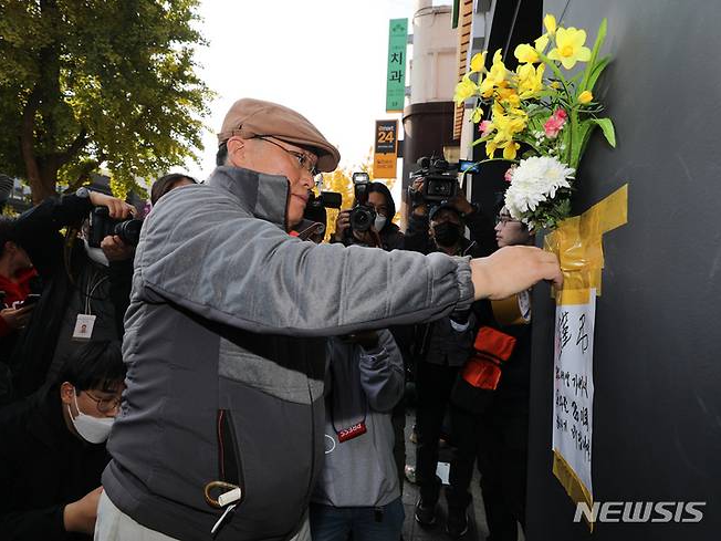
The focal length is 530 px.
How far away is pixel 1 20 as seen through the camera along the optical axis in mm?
13127

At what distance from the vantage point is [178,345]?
4.58 feet

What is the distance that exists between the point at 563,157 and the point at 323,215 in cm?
200

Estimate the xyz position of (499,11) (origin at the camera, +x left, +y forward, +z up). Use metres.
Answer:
(-1.42, 5.42, 2.64)

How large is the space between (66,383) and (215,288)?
5.24 feet

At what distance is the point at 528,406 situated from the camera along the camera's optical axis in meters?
3.35

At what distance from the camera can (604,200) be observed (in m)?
1.41

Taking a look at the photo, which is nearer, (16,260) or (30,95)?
(16,260)

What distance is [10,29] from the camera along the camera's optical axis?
43.2 feet

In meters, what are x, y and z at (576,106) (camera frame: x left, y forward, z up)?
(-0.58, 1.42, 0.44)

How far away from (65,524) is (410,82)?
20160mm

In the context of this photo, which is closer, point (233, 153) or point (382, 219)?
point (233, 153)

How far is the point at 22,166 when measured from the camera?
15676 millimetres

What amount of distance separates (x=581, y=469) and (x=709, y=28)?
43.1 inches

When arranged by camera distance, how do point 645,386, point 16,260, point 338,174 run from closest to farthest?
point 645,386
point 16,260
point 338,174

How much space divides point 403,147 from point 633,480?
20.6 metres

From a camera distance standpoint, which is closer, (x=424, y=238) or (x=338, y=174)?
(x=424, y=238)

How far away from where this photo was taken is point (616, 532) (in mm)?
1294

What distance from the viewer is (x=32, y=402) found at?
2.35 meters

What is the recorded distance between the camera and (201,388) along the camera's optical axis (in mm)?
1376

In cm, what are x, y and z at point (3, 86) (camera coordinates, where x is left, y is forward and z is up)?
(958, 1429, 493)

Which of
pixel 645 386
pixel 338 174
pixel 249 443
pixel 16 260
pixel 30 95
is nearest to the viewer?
pixel 645 386

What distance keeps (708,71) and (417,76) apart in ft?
65.1
